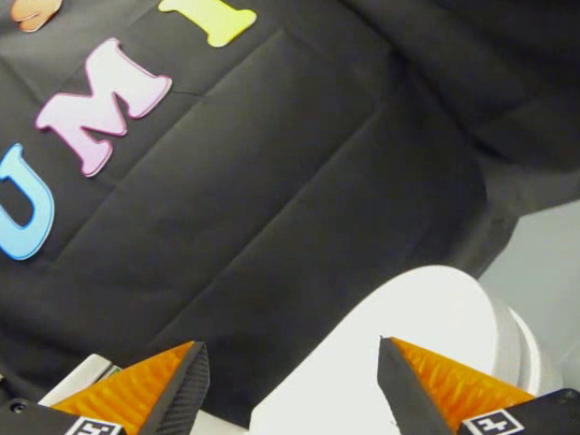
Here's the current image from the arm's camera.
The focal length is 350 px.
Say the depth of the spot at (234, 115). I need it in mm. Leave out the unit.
790
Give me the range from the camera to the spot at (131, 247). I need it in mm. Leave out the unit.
776
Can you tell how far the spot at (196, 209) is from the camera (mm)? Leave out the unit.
787
